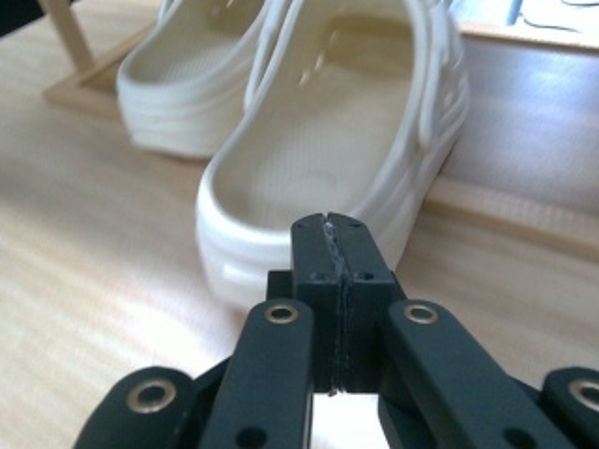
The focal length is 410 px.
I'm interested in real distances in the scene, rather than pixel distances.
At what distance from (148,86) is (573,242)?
235 mm

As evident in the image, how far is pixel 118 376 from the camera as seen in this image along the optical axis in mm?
181

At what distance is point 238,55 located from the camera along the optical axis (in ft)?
0.750

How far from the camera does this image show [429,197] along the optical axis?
0.226 metres

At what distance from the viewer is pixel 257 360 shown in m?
0.060

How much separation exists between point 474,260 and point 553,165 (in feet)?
0.288

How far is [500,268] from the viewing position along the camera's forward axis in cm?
20.2

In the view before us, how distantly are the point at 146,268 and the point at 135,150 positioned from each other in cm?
11.0

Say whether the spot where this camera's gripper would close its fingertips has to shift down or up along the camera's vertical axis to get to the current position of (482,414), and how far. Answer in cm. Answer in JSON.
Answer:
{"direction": "down", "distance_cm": 1.7}

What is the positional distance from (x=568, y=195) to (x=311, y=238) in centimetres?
19.8

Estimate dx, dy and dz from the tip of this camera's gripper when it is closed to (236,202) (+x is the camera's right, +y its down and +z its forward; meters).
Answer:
(-0.032, -0.015, 0.052)

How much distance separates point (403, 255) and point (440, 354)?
6.06 inches

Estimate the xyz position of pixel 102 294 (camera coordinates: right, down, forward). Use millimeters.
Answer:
(-104, 37, 211)

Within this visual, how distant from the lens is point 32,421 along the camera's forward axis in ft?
0.560

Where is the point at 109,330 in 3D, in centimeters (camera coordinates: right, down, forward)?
(-9.3, 5.2, 19.7)

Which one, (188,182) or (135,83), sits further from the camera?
(188,182)

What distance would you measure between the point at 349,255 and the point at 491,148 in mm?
209

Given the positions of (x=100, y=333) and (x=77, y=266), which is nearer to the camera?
(x=100, y=333)

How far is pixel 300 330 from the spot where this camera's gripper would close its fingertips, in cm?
4.8

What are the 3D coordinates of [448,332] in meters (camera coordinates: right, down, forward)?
(0.024, 0.017, 0.066)

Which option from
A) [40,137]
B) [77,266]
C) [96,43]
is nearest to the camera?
[77,266]

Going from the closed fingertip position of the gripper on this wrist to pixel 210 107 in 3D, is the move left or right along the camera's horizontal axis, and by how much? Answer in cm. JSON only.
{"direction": "left", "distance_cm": 5.7}

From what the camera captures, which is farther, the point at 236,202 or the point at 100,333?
the point at 100,333

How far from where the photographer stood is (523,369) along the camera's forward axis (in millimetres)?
170

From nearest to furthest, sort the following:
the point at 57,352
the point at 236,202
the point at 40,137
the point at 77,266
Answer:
the point at 236,202
the point at 57,352
the point at 77,266
the point at 40,137

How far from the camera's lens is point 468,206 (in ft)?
0.720

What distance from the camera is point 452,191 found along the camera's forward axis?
22.6 centimetres
